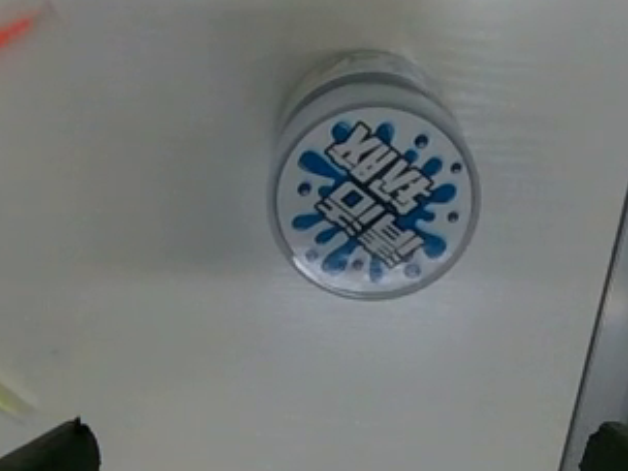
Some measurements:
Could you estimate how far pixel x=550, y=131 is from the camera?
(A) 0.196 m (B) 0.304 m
B
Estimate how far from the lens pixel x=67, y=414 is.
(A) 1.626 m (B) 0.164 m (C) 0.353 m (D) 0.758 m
C
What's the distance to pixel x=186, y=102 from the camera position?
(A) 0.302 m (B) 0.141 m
A
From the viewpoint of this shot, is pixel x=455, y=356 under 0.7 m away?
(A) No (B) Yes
B
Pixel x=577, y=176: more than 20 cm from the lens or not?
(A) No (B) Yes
B
